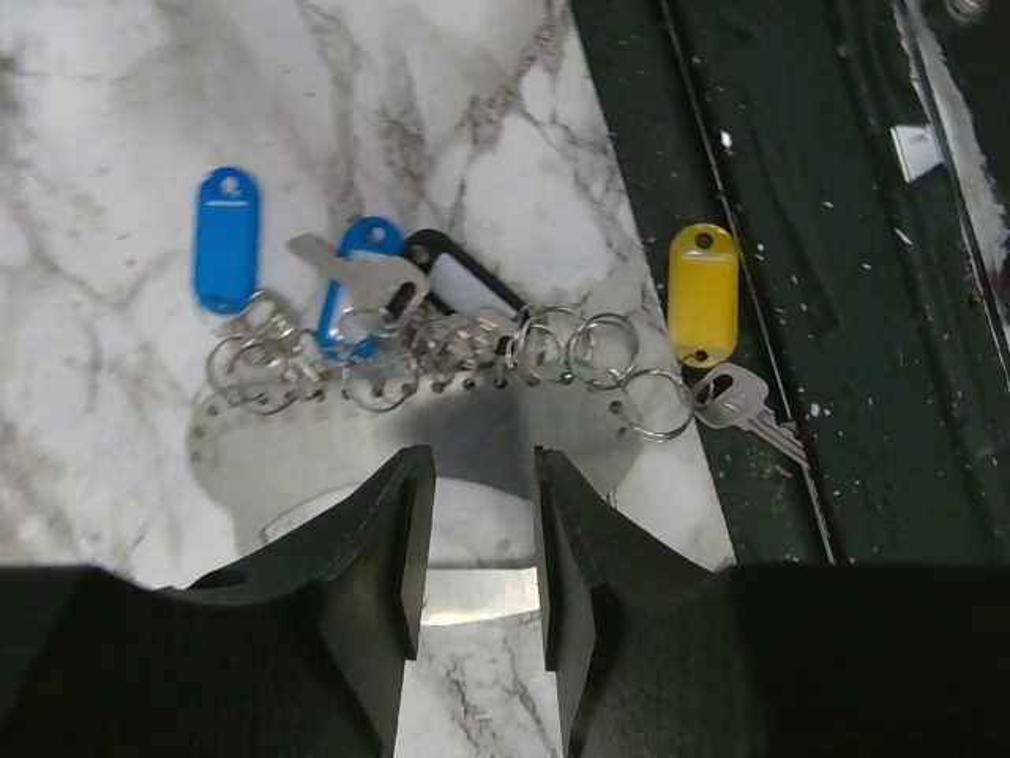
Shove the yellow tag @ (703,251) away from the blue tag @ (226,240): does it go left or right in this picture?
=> right
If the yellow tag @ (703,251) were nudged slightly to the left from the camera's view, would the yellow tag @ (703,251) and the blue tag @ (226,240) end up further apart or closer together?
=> closer together
